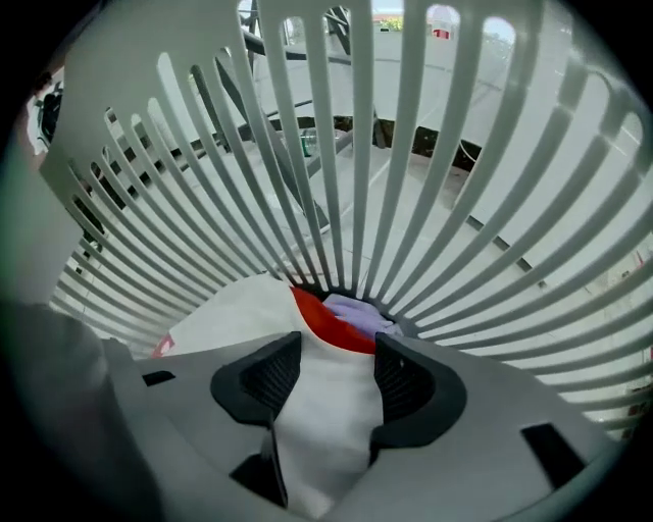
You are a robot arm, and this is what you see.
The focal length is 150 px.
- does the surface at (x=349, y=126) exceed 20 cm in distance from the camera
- yes
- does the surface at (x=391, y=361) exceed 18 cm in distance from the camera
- no
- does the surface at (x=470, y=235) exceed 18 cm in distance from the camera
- yes
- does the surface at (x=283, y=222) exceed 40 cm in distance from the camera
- no
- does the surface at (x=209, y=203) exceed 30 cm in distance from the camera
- yes
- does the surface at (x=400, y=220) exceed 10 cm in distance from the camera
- yes
